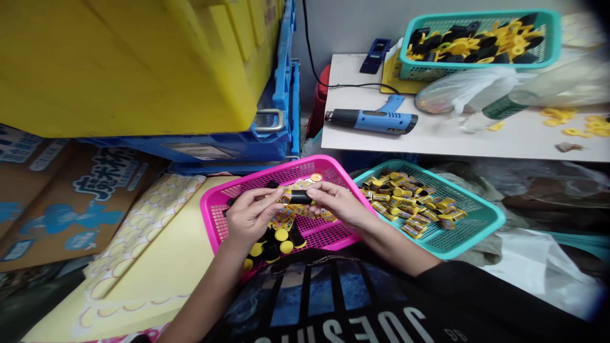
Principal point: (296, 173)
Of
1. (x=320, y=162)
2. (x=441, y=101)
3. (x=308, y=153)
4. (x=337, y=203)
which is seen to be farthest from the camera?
(x=308, y=153)

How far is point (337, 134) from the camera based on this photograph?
469 millimetres

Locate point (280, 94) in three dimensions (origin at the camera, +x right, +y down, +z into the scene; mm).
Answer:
(-26, -175, 250)

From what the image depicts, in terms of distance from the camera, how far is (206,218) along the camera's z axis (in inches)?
13.50

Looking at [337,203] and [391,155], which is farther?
[391,155]

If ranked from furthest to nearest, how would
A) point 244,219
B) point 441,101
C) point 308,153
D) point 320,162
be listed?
point 308,153
point 441,101
point 320,162
point 244,219

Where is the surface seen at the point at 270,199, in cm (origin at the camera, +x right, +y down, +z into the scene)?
(-3.7, 5.0, 21.8)

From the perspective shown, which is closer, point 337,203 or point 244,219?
point 244,219

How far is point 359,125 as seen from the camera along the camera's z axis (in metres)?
0.439

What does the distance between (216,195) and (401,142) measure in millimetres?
557

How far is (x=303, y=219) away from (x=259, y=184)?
17.6 cm

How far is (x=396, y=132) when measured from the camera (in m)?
0.427

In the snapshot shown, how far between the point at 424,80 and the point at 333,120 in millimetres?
360

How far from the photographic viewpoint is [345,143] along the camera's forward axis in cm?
45.8

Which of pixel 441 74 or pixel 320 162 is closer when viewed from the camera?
pixel 320 162

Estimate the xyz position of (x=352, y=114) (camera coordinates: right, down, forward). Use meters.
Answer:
(0.161, -0.221, 0.425)

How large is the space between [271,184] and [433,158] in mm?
736

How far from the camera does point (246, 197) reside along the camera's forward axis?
0.225m

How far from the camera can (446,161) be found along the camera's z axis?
0.621 metres

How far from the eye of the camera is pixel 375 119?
1.360 feet

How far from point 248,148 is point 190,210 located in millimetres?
309

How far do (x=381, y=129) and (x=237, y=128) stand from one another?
0.406 m

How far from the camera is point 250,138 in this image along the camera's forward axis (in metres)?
0.262
